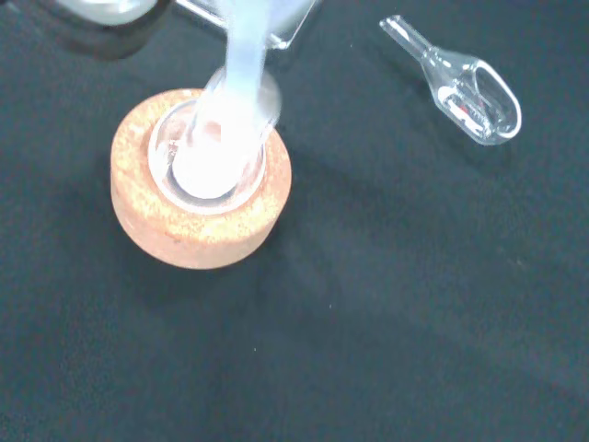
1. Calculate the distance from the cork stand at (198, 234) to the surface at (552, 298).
7.8 in
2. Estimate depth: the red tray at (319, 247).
Not found
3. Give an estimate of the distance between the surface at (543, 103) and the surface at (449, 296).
6.6 in
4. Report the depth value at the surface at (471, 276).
11.7 in
